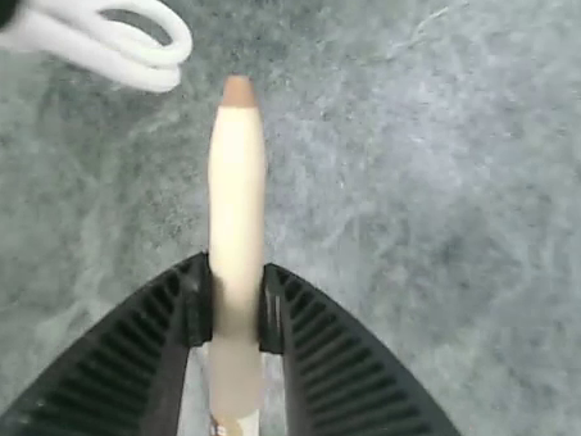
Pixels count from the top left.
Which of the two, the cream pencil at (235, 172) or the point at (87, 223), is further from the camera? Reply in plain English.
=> Looks like the point at (87, 223).
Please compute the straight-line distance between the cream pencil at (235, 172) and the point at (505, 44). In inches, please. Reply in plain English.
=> It comes to 6.0 inches.
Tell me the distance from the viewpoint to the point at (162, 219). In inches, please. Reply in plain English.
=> Maybe 8.2 inches.
